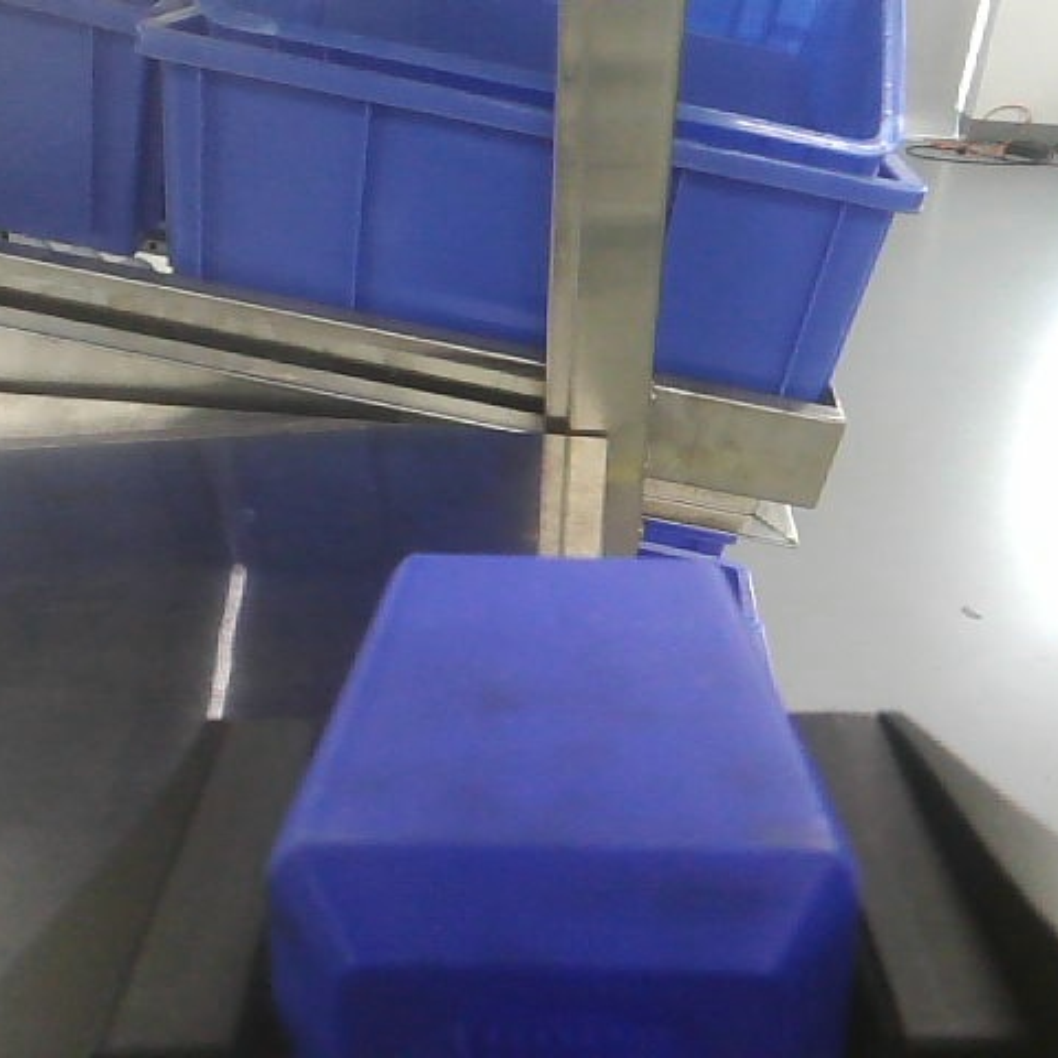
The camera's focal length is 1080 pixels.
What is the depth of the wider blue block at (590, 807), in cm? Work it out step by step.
True span ≈ 3.8 cm
Edge pixels: (294, 807), (827, 807)
Span in pixels = 827 − 294 = 533 px
Depth = focal length × true span / span in pixels = 1080 × 3.8 / 533 = 7.7 cm
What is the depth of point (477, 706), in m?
0.09
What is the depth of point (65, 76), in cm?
70.2
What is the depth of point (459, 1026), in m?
0.07
